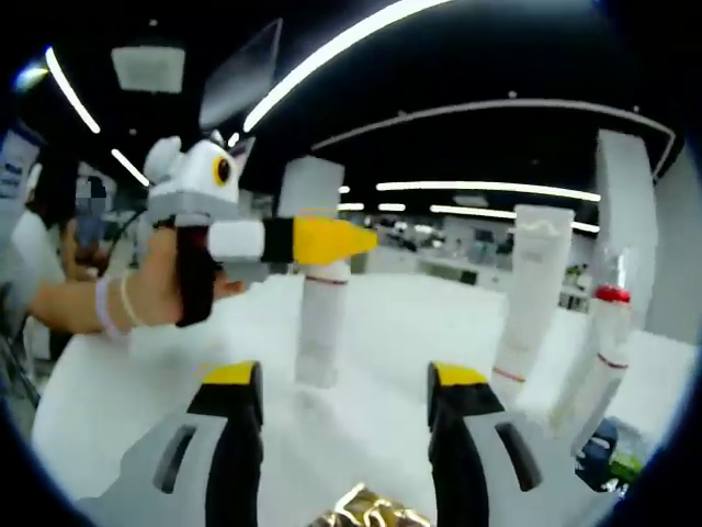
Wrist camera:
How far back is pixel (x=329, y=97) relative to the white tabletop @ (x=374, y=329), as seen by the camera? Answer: 2.34 meters.
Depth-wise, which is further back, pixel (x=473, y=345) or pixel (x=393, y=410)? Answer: Pixel (x=473, y=345).
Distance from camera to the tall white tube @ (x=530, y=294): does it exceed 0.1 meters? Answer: Yes.
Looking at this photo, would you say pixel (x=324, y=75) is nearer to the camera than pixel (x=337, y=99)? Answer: Yes.
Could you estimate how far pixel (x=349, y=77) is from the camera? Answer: 2.20 meters.
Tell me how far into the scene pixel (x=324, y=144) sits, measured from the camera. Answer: 3.94 meters.
